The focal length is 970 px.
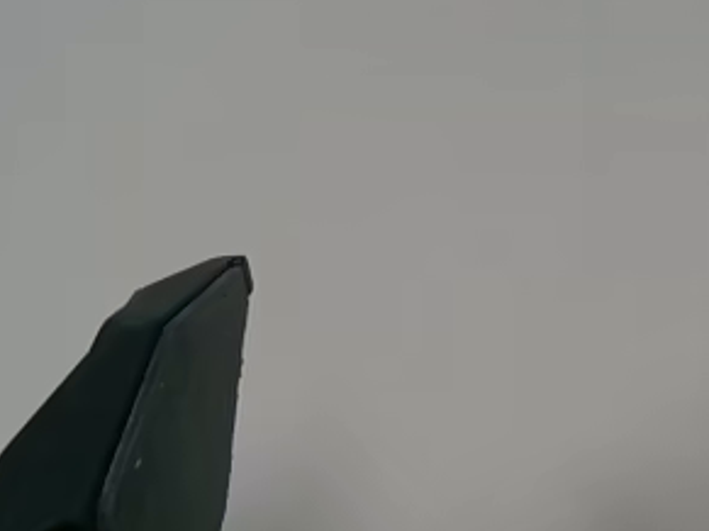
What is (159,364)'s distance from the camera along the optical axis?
0.097m

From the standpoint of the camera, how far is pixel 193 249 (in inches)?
9.23

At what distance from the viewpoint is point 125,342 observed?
9.9 cm

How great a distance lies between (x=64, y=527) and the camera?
79 mm
